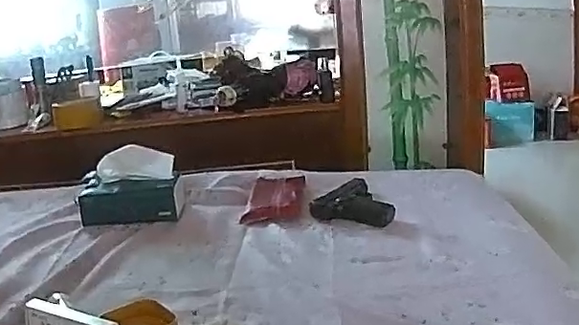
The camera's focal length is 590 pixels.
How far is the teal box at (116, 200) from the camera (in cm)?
87.4
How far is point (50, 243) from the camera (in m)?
0.809
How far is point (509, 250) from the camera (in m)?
0.639
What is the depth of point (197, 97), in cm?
118.9
